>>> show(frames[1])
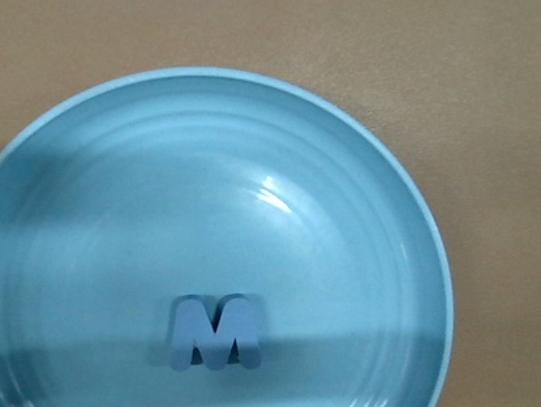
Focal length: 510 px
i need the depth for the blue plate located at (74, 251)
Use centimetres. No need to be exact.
20 cm.
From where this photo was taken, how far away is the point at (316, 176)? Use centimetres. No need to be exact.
21 cm.
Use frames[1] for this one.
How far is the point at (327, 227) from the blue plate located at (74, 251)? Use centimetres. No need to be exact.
11 cm.
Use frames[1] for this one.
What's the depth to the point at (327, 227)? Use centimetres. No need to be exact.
21 cm.
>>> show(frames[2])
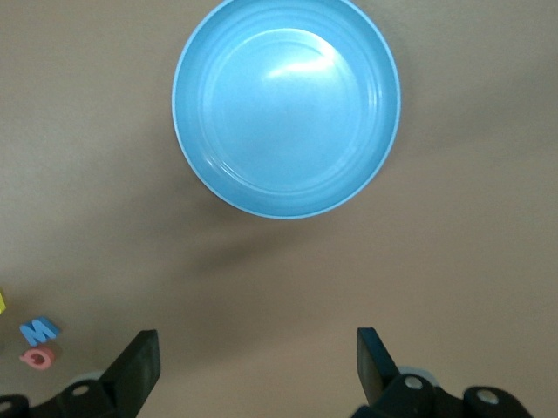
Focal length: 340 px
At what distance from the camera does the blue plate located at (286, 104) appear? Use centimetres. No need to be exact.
31 cm.
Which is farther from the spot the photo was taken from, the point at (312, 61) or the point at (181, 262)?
The point at (181, 262).
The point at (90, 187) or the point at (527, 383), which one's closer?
The point at (90, 187).
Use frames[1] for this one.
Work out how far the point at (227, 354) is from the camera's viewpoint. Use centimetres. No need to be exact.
21 cm.
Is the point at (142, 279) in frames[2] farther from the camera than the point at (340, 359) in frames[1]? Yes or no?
Yes.
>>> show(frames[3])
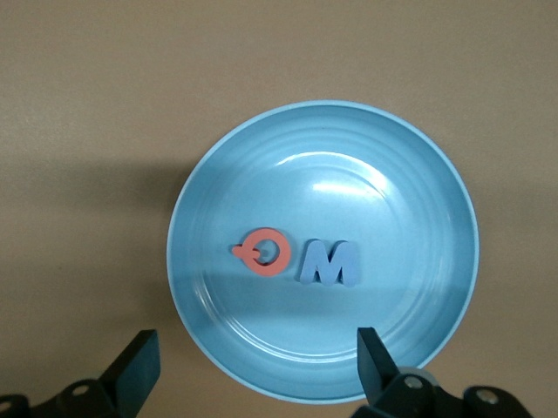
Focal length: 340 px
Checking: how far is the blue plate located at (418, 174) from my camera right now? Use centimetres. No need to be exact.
22 cm.
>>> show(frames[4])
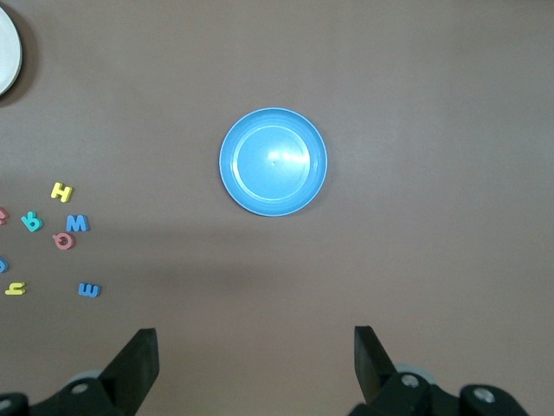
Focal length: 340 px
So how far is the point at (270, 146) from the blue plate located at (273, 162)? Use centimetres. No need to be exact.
3 cm.
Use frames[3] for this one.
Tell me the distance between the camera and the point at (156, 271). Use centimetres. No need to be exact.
24 cm.
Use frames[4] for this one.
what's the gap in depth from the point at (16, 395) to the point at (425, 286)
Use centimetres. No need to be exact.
56 cm.
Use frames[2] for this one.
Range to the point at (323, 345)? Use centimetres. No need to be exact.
41 cm.
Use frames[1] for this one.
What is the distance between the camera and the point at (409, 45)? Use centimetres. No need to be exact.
22 cm.
